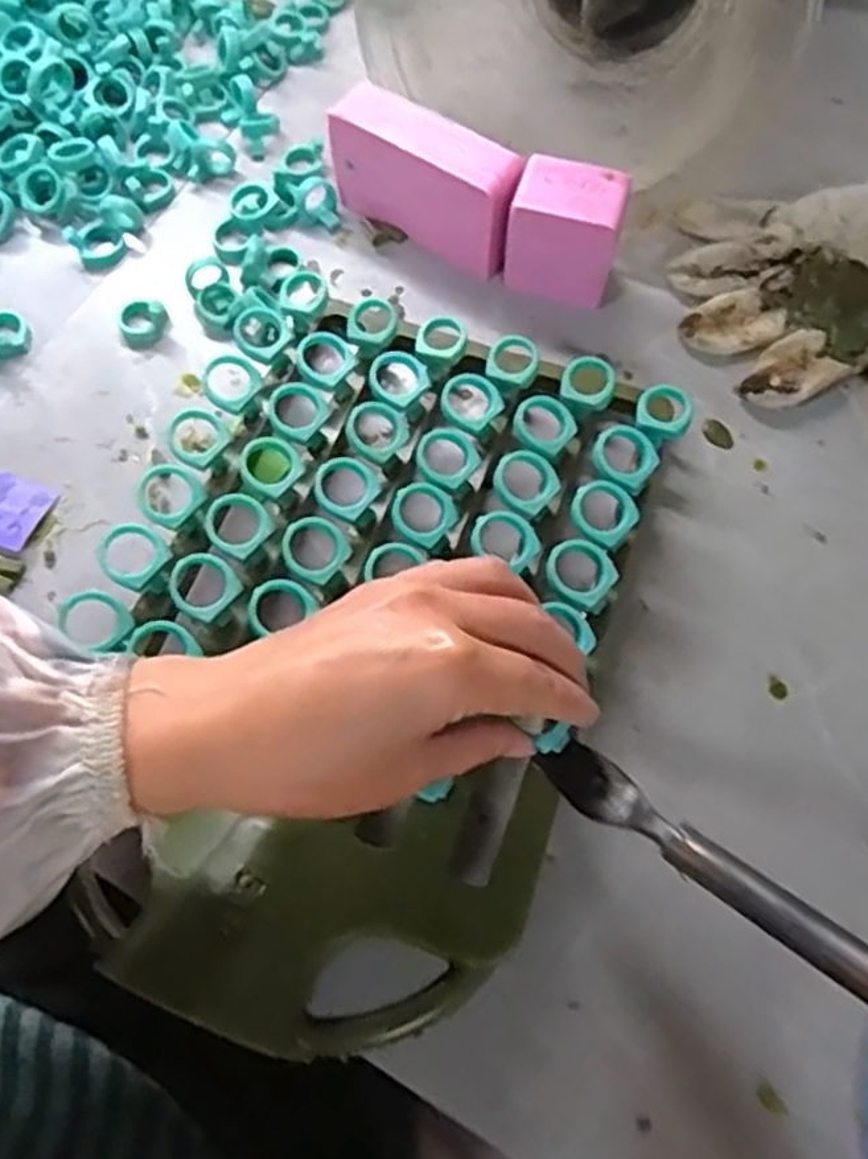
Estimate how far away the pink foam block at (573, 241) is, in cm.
47.5
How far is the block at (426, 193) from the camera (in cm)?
50.1
